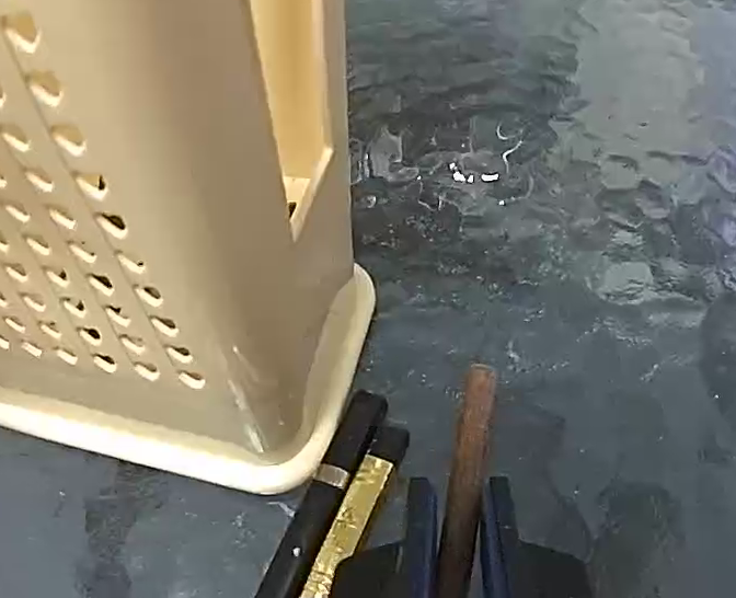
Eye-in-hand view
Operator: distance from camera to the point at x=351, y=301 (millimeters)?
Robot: 156 mm.
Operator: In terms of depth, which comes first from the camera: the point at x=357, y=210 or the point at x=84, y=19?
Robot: The point at x=84, y=19.
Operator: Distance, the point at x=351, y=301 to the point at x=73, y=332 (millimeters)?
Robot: 67 mm.
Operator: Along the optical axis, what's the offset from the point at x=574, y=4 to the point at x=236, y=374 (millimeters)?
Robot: -167 mm.
